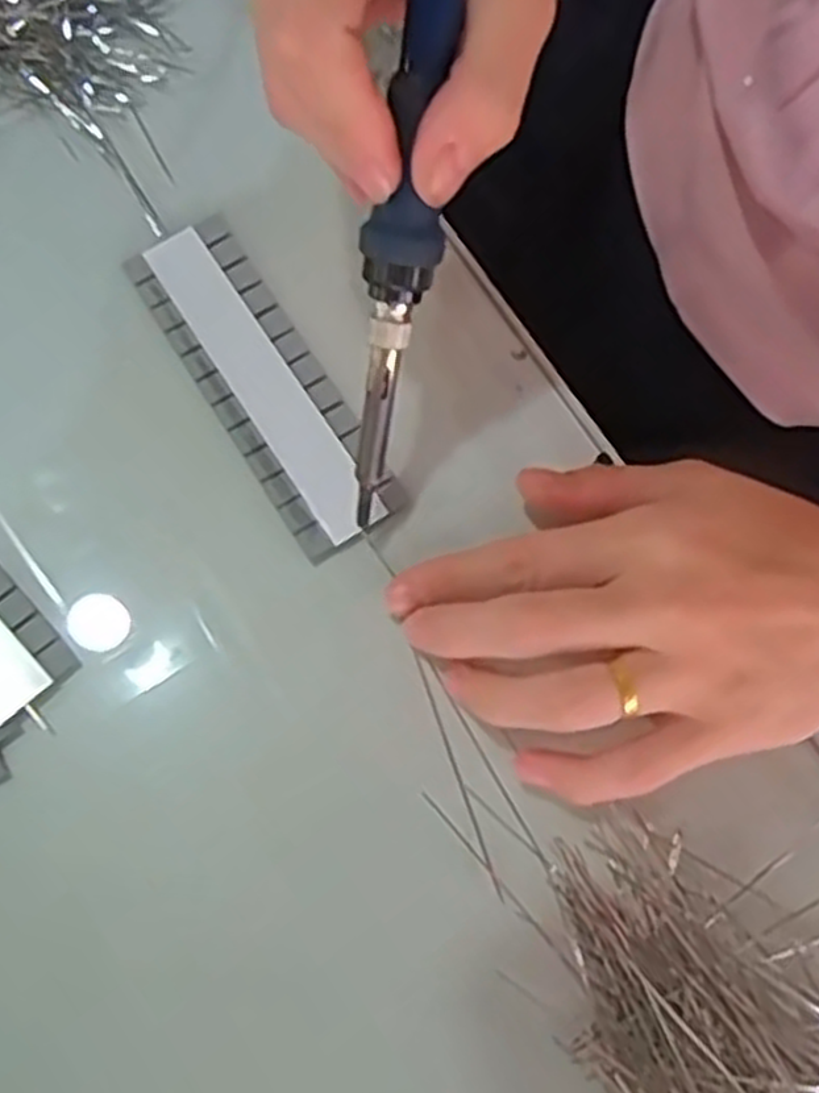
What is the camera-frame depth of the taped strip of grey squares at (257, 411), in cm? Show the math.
Edge pixels: (171, 236), (359, 533)
Actual size across the line of sight ~ 11.8 cm
Size in the image = sqrt((359 - 171)**2 + (533 - 236)**2) = 352 px
Focal length ~ 980 px
Depth = focal length * actual size / size in the image = 980 * 11.8 / 352 = 32.9 cm
